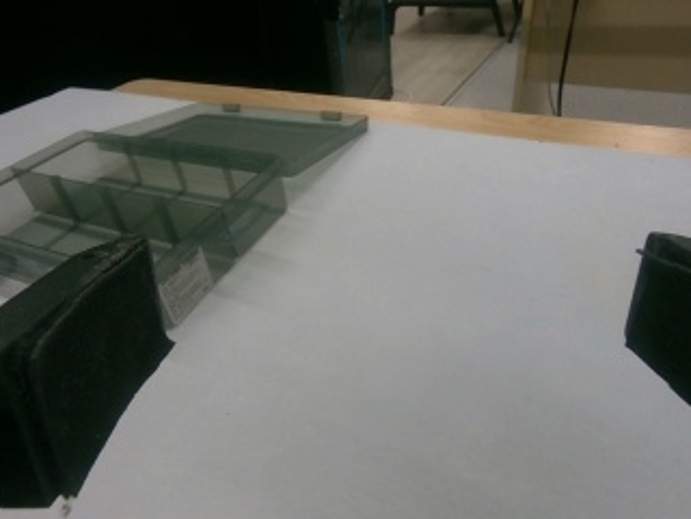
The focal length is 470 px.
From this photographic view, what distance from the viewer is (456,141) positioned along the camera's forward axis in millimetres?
397

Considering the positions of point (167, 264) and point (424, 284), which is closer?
point (167, 264)

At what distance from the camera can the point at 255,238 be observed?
0.309 m

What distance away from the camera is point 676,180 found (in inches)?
12.29

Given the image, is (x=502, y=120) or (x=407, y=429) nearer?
(x=407, y=429)

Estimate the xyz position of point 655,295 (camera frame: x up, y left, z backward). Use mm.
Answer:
(-6, -54, -80)

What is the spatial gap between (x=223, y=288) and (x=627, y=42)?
56.82 inches

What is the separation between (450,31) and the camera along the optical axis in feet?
10.907

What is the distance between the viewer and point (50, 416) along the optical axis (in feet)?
0.199

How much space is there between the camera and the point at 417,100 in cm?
237.5

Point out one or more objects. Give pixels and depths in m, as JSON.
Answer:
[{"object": "box", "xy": [106, 204], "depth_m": 0.321}, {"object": "small white label", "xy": [186, 286], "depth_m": 0.257}]

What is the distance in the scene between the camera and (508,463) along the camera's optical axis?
0.177m

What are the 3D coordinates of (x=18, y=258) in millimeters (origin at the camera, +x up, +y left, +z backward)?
(1, 190, -276)

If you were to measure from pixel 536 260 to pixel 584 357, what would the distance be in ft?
0.235

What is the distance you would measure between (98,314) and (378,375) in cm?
16.3

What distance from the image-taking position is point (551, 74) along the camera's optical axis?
1.440 m

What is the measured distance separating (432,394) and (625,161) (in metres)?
0.251

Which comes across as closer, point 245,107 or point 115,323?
point 115,323
